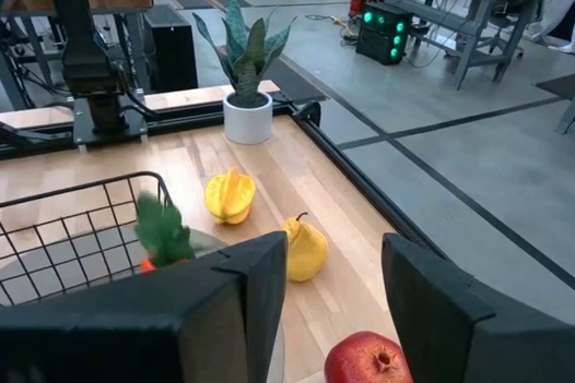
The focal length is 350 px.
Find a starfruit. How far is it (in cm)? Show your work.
Position in the image: (230, 196)
Edge pixels: (207, 209), (254, 185)
Span in the image = sqrt((254 - 207)^2 + (209 - 185)^2) = 53 px
Real span: about 7.7 cm
Distance from the camera = focal length * real span / span in the image = 350 * 7.7 / 53 = 50.8 cm
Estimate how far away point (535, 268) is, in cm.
168.3
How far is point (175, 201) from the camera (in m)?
0.55
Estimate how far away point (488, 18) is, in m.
3.24
